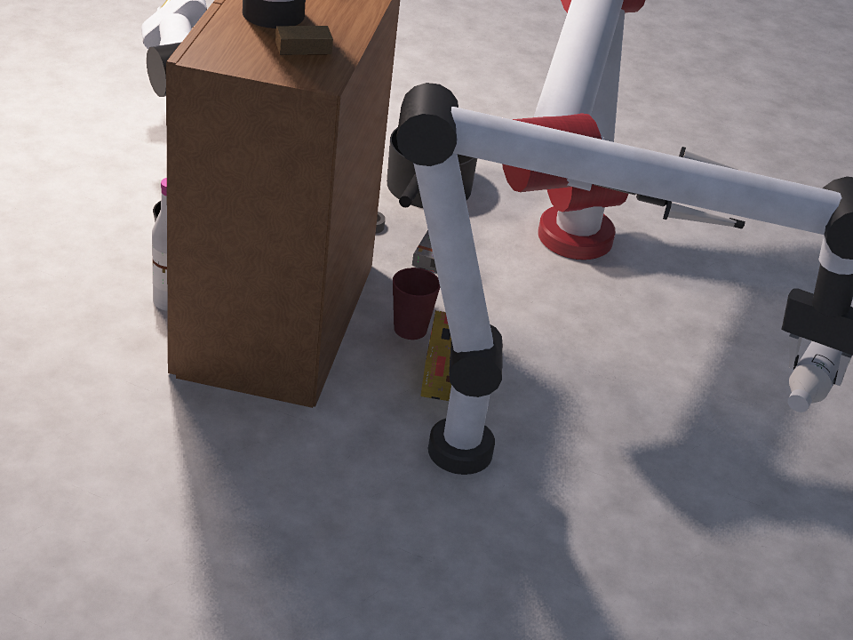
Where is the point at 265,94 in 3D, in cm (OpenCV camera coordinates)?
(-21.1, -29.5, 180.4)

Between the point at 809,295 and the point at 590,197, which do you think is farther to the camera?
the point at 590,197

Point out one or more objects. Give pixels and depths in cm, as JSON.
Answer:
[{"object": "cup", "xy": [413, 301], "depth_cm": 221.2}]

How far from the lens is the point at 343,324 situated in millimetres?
2228

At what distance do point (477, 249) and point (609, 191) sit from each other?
258 mm

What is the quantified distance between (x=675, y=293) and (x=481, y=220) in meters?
0.390

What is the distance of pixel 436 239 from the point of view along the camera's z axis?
1.810 meters

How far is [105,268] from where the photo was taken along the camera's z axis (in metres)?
2.335

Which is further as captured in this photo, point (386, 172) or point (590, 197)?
point (386, 172)

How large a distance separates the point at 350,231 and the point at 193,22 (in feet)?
2.265

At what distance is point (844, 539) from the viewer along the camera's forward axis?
6.617ft

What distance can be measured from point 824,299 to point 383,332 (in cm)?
75.3

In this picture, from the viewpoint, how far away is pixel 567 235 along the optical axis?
250.9cm

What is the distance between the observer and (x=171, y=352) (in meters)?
2.109

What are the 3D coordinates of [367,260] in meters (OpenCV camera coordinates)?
(-0.101, -0.102, 2.350)

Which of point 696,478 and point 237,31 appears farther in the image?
point 696,478

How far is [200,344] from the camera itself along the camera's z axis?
81.98 inches

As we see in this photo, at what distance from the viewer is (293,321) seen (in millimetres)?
2021
